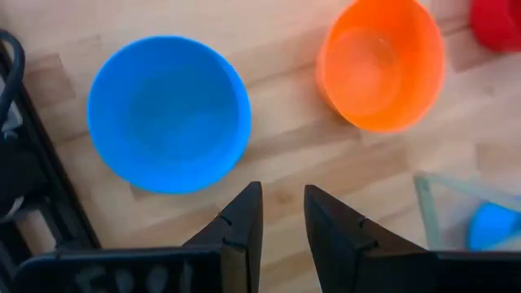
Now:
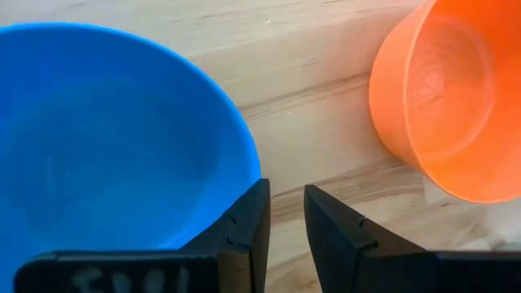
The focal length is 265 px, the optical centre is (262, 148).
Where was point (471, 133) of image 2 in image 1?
[388, 98]
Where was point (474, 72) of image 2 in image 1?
[385, 59]
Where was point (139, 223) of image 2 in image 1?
[185, 155]
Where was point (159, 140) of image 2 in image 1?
[195, 106]
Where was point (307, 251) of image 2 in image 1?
[286, 175]
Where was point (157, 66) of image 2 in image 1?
[194, 64]
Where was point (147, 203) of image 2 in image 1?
[189, 143]
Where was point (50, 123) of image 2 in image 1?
[138, 98]
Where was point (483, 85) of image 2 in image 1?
[392, 66]
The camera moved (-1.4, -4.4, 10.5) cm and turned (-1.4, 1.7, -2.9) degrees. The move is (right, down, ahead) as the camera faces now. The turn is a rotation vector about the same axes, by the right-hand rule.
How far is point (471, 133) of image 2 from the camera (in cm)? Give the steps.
Same point in image 1: (388, 98)
Lens distortion: small
Without the rotation = (388, 98) rotated by (1.4, -1.7, 2.9) degrees = (382, 98)
Shift in x = 382 − 471 = -89 px
Pixels from centre = 382 − 262 = 120 px
Depth = (focal length × move right − pixels from centre × move ahead) ÷ shift = (265 × (-1.4) − 120 × 10.5) ÷ (-89) = (-371 − 1260) ÷ (-89) = -1631 ÷ (-89) = 18.3 cm
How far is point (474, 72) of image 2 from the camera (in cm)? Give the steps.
Same point in image 1: (385, 59)
Lens distortion: small
Without the rotation = (385, 59) rotated by (1.4, -1.7, 2.9) degrees = (381, 59)
Shift in x = 381 − 474 = -93 px
Pixels from centre = 381 − 262 = 119 px
Depth = (focal length × move right − pixels from centre × move ahead) ÷ shift = (265 × (-1.4) − 119 × 10.5) ÷ (-93) = (-371 − 1249.5) ÷ (-93) = -1620.5 ÷ (-93) = 17.4 cm
